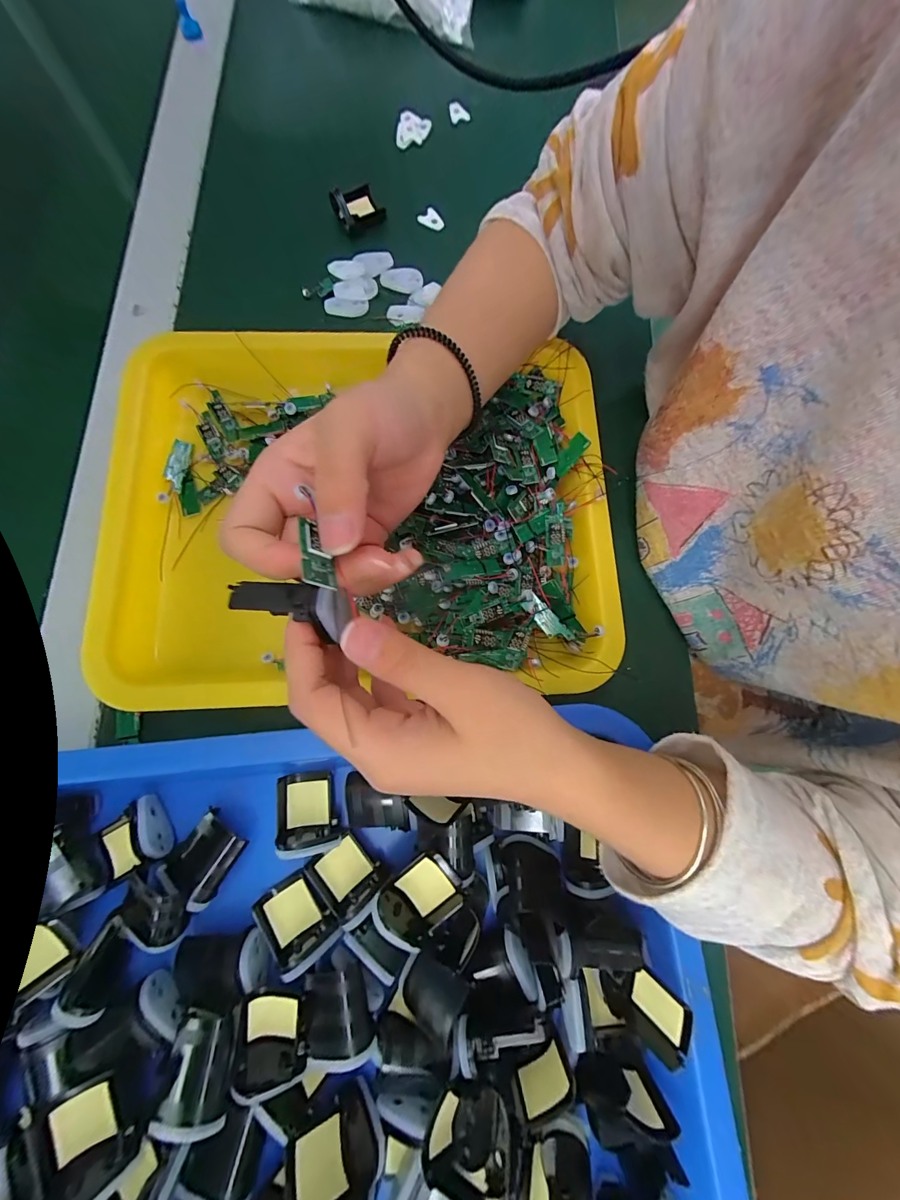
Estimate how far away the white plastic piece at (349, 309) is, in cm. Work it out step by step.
Edges: (323, 305), (368, 310)
Physical size ≈ 3.8 cm
Size in the image = √((368 − 323)² + (310 − 305)²) = 45 px
Focal length ≈ 400 px
Depth = focal length × physical size ÷ size in the image = 400 × 3.8 ÷ 45 = 33.8 cm
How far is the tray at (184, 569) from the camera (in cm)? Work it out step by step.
Edges: (98, 522), (610, 522)
Physical size ≈ 35.3 cm
Size in the image = 610 − 98 = 512 px
Depth = focal length × physical size ÷ size in the image = 400 × 35.3 ÷ 512 = 27.6 cm
